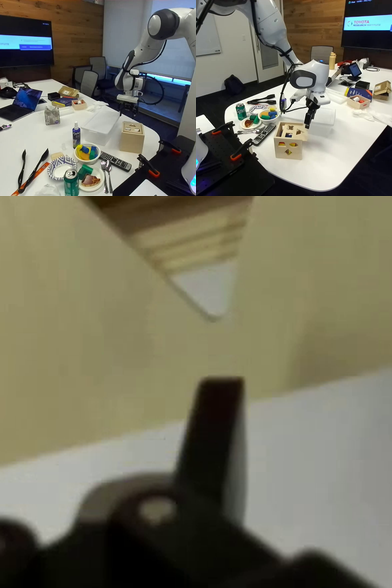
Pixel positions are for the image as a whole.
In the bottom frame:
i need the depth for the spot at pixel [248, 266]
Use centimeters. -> 18.1cm
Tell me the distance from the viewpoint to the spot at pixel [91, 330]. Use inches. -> 7.4in
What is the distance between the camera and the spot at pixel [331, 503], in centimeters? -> 33.0cm
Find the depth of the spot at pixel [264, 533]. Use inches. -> 13.2in
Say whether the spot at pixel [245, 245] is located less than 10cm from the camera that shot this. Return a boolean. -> false
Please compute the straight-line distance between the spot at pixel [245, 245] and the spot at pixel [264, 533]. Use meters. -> 0.173m
